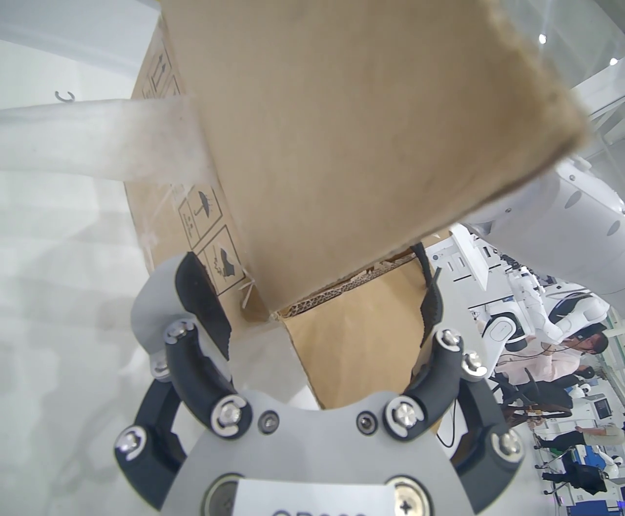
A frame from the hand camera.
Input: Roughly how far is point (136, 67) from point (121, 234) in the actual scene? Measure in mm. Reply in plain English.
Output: The 3D distance between point (136, 67) and point (121, 234) comes to 266 millimeters.
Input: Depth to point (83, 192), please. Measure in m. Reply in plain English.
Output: Point (83, 192) has a depth from the camera of 0.211 meters.
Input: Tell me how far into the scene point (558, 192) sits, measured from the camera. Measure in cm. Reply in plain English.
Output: In this image, the depth of point (558, 192) is roughly 20.0 centimeters.
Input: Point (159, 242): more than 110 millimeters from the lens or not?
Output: Yes
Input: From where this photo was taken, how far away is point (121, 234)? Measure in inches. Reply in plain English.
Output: From the lens, point (121, 234) is about 8.7 inches away.
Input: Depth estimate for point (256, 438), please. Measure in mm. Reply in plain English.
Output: From the lens, point (256, 438) is about 54 millimeters away.
